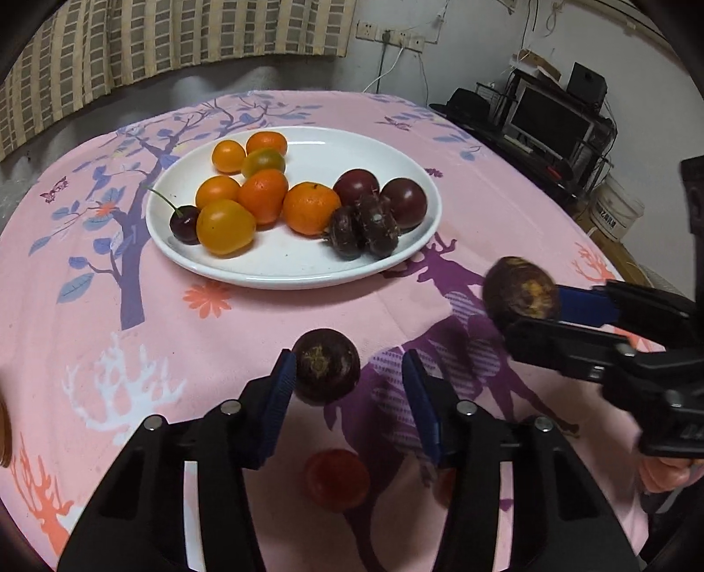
The range from the camera to the spot at (477, 288) is 0.20 meters.
A string stretched from the spot at (516, 148) to the spot at (306, 506) would measure 1.20 meters.
The spot at (239, 105) lies at a distance from the spot at (537, 239) of about 0.51 meters.
